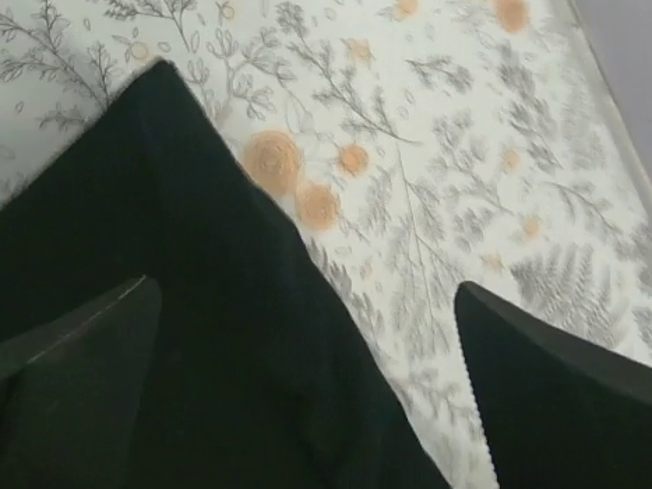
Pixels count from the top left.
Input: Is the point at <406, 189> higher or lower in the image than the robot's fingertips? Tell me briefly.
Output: In the image, the point at <406, 189> appears higher than the robot's fingertips.
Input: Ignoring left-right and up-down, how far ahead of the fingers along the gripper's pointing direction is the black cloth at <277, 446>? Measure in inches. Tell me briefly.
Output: Looks like 1.2 in.
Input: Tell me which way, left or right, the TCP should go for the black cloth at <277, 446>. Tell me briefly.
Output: Left!
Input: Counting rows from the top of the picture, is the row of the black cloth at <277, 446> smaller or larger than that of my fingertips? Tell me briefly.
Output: The row number is larger for the black cloth at <277, 446>.
